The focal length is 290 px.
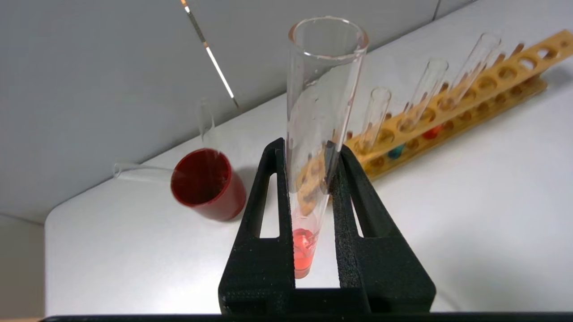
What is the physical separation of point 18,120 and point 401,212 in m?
0.509

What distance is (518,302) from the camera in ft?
1.055

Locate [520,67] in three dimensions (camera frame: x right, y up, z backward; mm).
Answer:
(302, 117, -365)

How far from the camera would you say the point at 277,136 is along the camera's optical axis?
0.481m

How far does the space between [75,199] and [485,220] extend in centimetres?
63.9

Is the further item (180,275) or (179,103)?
(179,103)

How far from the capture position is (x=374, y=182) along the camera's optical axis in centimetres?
41.6

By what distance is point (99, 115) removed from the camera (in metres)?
0.405

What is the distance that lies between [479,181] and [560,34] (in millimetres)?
210

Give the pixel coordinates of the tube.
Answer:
(314,112)

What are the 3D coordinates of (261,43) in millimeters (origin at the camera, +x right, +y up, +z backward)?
(-33, 171, -427)

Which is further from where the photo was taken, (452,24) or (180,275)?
(452,24)

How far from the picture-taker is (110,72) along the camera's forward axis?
36.5cm

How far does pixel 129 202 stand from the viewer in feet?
1.569

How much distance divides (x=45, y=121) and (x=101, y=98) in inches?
3.02

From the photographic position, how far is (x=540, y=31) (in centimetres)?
48.0

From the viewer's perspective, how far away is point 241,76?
0.459 meters

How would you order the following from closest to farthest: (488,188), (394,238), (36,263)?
(394,238) < (488,188) < (36,263)
